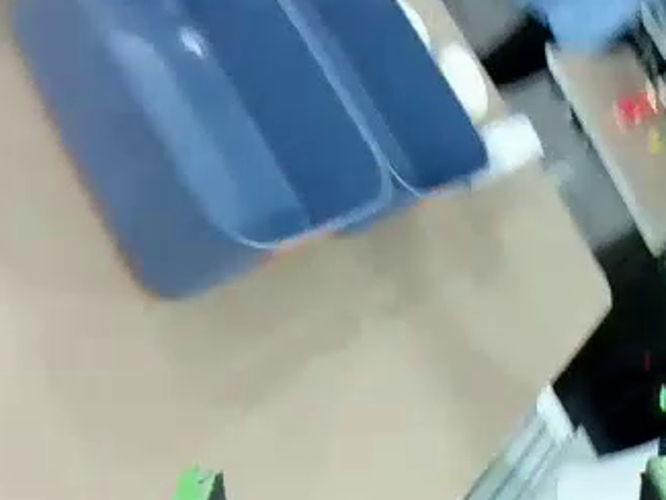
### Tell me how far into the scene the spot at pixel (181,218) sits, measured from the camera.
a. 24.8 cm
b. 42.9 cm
b

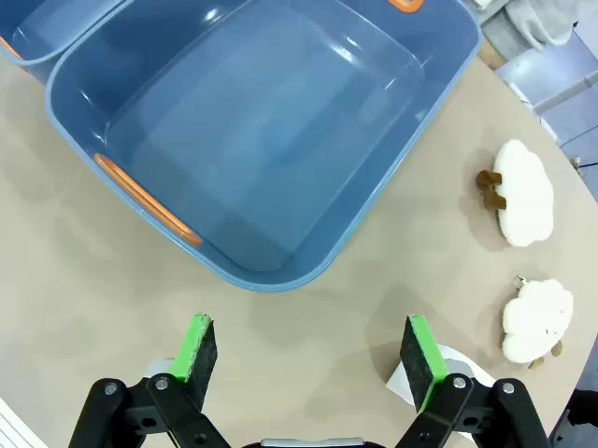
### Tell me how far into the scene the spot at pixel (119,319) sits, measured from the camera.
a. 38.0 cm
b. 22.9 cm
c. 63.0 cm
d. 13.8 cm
b

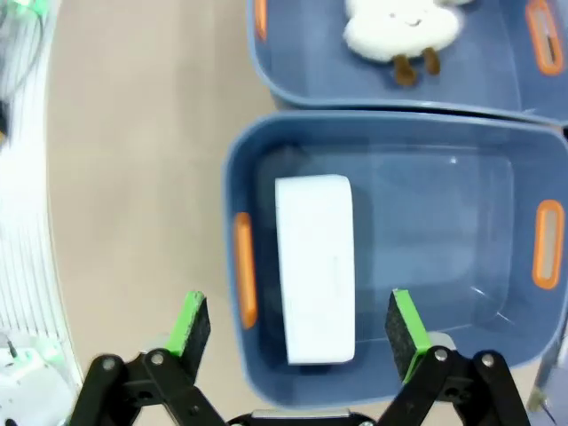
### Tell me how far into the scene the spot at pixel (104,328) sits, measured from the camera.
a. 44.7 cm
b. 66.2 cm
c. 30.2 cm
c

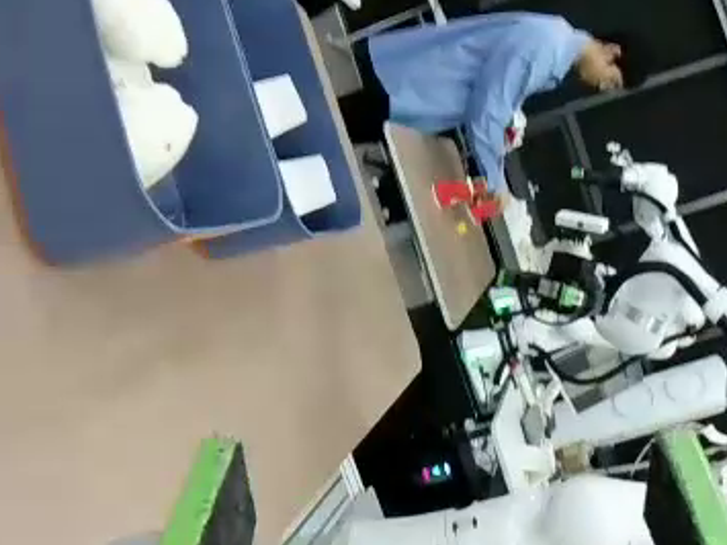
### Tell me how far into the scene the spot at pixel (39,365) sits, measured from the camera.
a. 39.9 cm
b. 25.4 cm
a

